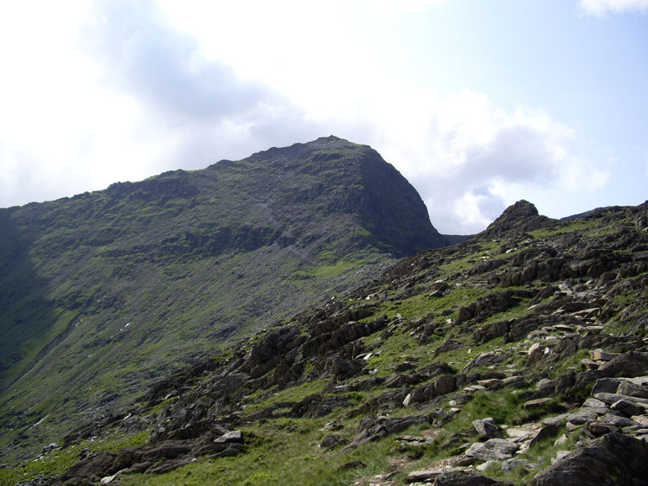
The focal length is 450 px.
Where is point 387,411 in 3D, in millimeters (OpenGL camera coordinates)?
(4108, -10960, -29484)

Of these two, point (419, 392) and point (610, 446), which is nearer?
point (610, 446)

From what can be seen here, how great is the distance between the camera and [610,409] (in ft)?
56.0

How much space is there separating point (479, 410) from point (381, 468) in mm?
5758

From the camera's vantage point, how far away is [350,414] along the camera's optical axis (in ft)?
107

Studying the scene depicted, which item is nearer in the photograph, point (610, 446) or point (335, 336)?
point (610, 446)

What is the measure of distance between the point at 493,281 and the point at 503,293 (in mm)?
13067

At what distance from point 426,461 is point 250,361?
55.4m

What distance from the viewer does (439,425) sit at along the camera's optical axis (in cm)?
2327

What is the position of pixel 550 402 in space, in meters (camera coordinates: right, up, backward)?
(10.10, -7.12, -20.21)

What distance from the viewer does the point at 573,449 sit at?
1488cm

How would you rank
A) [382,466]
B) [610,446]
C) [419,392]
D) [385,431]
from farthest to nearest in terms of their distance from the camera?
1. [419,392]
2. [385,431]
3. [382,466]
4. [610,446]

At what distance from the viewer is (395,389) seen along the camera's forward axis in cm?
3356

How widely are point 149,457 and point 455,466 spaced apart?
26547 mm

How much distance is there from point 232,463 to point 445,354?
20.4 meters

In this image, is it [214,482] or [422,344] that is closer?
[214,482]

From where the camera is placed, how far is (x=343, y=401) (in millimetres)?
36528

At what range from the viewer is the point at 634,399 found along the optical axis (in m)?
17.1

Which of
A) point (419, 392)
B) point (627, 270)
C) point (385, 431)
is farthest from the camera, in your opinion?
point (627, 270)

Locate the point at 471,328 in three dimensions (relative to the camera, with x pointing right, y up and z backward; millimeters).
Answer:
(14771, -8527, -45261)

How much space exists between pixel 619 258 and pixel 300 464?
145 feet

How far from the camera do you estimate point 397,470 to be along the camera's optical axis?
1930cm

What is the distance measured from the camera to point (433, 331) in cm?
4954
